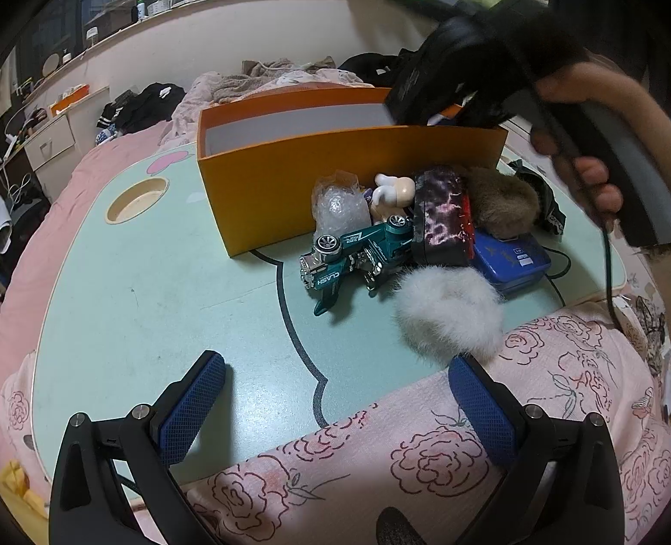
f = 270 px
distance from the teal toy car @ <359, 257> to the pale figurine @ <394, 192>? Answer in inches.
around 1.8 in
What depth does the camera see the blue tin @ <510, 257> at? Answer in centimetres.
around 15.0 cm
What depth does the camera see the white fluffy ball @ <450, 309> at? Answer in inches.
around 4.6 in
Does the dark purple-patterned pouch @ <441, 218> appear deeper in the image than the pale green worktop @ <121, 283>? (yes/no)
no
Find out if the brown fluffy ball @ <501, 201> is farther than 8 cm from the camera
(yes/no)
yes
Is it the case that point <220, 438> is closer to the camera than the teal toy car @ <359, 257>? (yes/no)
yes
